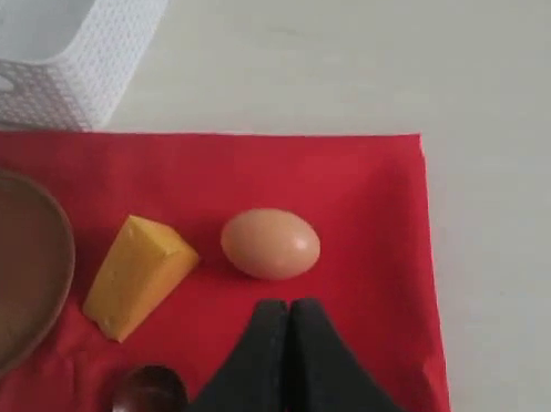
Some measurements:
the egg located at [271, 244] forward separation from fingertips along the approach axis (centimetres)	17.6
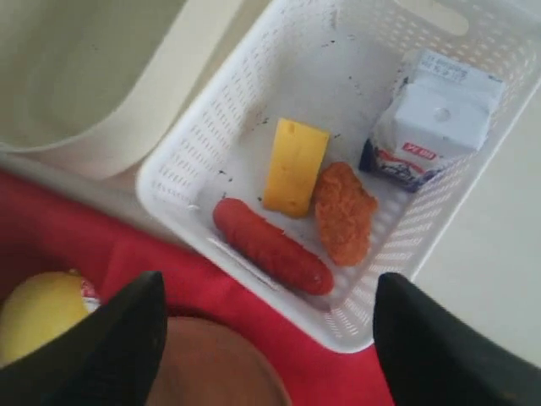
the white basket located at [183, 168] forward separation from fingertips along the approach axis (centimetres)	14.5
